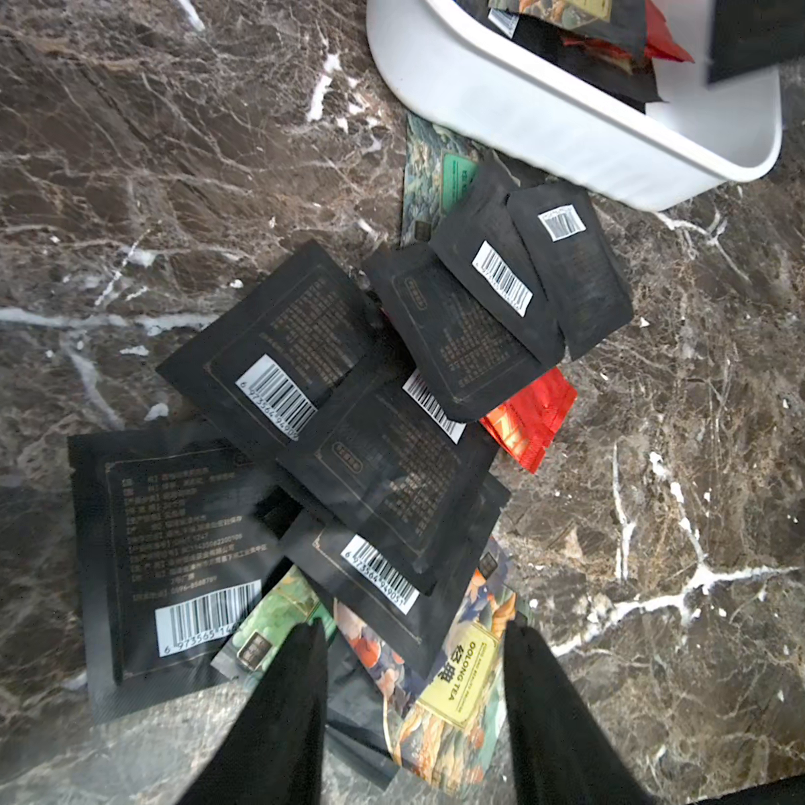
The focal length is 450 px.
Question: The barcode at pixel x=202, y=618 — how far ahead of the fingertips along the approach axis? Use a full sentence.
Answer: Counting only the direction the gripper points, the barcode at pixel x=202, y=618 is ahead of the jaw tips by 49 mm.

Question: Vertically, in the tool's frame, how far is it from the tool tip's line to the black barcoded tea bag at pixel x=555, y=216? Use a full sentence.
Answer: To line the gripper up with the black barcoded tea bag at pixel x=555, y=216 in its own frame, it must move 56 mm up.

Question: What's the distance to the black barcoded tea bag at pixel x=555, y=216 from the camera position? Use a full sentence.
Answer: Looking through the camera, the black barcoded tea bag at pixel x=555, y=216 is about 251 mm away.

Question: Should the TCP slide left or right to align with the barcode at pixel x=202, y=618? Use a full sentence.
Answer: The barcode at pixel x=202, y=618 is positioned to the gripper's left.

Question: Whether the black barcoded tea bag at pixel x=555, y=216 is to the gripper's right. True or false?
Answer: True

